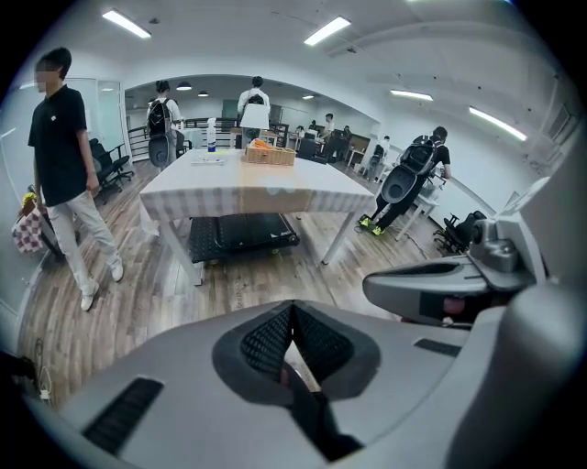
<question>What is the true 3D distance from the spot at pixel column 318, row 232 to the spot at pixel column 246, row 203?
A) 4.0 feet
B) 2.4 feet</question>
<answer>A</answer>
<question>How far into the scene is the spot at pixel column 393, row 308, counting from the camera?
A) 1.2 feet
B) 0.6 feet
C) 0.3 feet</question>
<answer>C</answer>
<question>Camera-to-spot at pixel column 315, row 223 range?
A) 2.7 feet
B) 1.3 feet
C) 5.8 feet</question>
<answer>C</answer>
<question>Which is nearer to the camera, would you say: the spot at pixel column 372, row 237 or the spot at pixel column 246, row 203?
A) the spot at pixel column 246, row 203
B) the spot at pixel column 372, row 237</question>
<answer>A</answer>
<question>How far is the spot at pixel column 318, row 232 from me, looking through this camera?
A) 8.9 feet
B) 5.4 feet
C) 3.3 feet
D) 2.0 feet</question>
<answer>B</answer>
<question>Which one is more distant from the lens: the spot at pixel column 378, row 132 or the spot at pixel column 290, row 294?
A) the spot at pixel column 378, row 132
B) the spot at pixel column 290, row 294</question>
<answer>A</answer>
